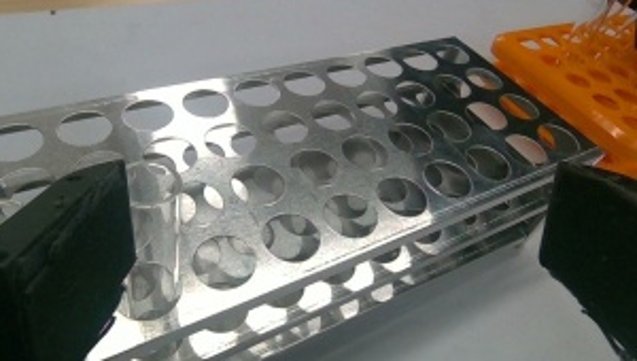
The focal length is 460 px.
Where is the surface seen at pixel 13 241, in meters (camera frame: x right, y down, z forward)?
(-0.043, 0.009, 0.063)

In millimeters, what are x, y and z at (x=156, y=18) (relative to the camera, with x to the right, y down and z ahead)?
(-129, -129, 355)

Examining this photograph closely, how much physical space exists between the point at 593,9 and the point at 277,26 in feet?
0.752

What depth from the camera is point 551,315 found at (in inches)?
9.40

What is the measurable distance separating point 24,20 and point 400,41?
11.67 inches

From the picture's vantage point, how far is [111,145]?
15.7 centimetres

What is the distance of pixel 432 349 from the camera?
0.697ft

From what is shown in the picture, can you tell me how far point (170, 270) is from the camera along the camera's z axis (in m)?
0.131

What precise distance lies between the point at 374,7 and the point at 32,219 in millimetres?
415

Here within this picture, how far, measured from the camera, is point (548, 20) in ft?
1.606

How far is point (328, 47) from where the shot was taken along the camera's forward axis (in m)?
0.371

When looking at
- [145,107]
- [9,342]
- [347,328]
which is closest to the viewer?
[9,342]

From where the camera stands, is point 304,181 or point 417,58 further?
point 417,58

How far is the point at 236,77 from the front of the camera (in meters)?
0.198

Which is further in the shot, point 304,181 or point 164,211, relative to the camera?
point 304,181

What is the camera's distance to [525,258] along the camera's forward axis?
26.0 cm

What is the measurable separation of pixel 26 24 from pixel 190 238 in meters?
0.281

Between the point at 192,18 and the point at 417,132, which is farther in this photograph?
the point at 192,18

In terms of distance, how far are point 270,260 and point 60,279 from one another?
79 mm

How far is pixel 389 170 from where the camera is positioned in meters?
0.177

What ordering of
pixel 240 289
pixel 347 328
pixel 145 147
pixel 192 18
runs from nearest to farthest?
pixel 240 289
pixel 145 147
pixel 347 328
pixel 192 18

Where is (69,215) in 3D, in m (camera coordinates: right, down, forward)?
(-0.040, 0.006, 0.071)

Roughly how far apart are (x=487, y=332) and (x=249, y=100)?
15.5 centimetres
